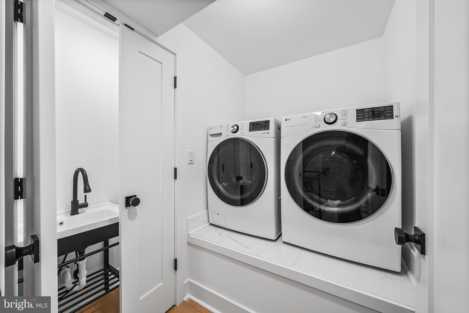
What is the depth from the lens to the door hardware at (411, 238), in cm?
57.3
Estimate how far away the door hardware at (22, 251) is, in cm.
50.7
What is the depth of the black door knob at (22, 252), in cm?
50.7
